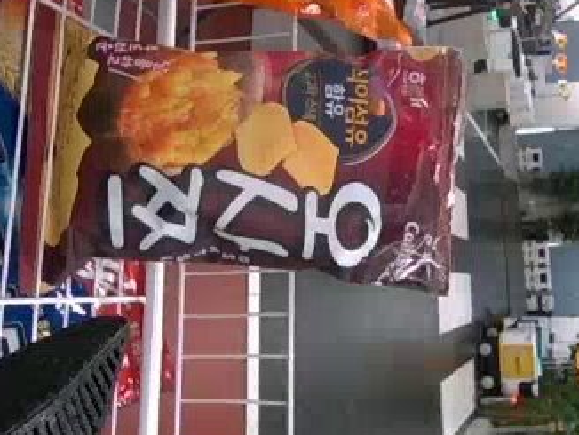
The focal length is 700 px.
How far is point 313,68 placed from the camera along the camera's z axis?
403mm

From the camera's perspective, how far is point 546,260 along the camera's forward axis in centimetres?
784.8

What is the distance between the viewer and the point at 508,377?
6.65 metres

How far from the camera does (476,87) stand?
21.726 ft

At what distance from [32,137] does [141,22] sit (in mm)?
148

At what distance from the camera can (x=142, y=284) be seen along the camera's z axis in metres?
0.49

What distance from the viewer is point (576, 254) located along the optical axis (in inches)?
303.68

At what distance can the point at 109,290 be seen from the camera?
0.46m

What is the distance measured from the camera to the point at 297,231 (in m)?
0.40

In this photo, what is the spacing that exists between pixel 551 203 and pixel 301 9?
8.05 metres

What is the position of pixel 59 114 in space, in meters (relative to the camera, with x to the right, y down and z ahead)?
(-0.122, -0.057, 0.396)

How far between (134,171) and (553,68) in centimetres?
806.1

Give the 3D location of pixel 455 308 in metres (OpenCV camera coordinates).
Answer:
(1.416, 0.774, 5.945)

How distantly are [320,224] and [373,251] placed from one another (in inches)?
1.56

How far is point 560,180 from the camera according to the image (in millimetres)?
7851

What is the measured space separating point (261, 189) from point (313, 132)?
1.71 inches

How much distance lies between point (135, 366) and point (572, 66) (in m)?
8.06

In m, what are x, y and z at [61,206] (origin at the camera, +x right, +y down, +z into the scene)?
(-0.118, -0.007, 0.393)
